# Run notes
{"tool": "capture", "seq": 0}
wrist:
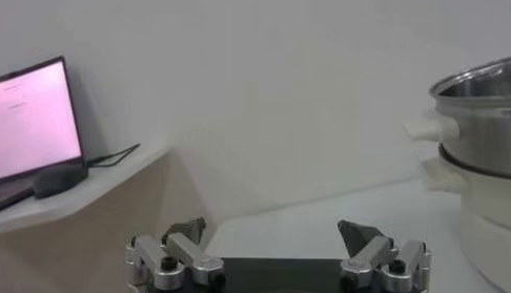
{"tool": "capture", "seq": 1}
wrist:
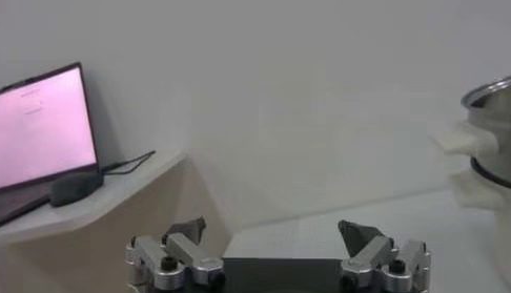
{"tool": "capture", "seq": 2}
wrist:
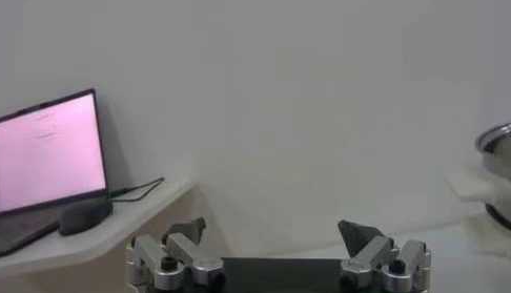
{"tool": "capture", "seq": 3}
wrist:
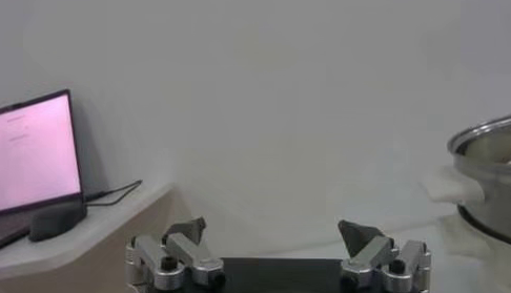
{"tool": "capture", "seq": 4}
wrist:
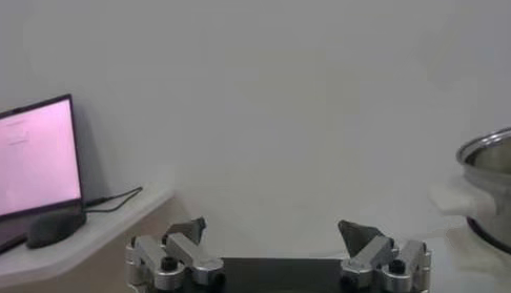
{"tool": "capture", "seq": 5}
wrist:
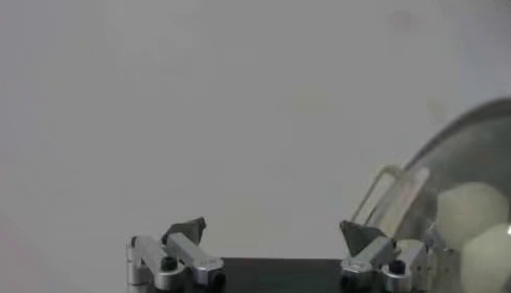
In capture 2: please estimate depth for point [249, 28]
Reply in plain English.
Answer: Seen from the camera, point [249, 28] lies at a depth of 0.692 meters.
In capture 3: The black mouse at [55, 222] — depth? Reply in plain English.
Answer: Measured from the camera, the black mouse at [55, 222] is 0.544 meters away.
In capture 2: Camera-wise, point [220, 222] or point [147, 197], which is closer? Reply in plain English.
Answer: Point [220, 222] and point [147, 197] differ in depth, and the closer of them is point [147, 197].
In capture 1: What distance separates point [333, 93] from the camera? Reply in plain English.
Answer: Measured from the camera, point [333, 93] is 0.680 meters away.
